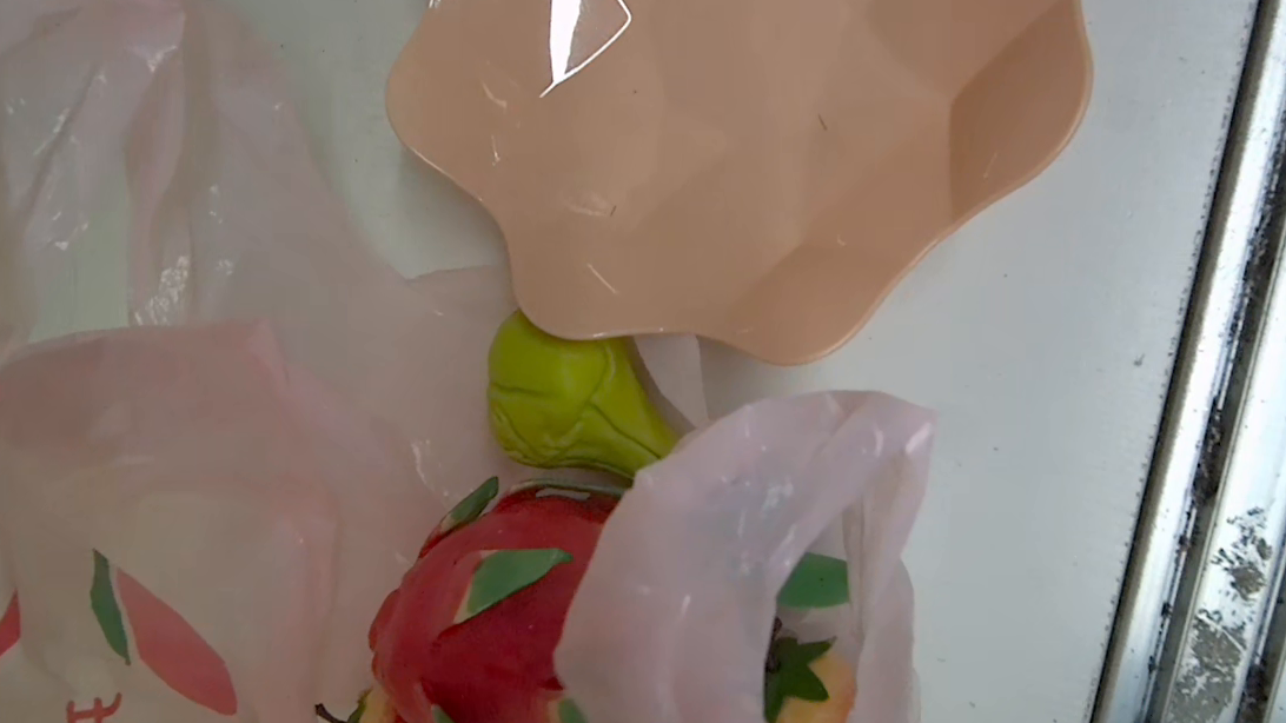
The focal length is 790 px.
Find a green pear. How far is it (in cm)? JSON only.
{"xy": [572, 409], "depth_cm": 30.0}
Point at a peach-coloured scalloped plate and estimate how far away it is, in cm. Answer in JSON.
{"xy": [755, 12], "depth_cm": 30.9}
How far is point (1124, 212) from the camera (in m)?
0.279
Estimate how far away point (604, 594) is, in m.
0.102
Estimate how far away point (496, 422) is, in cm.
31.4
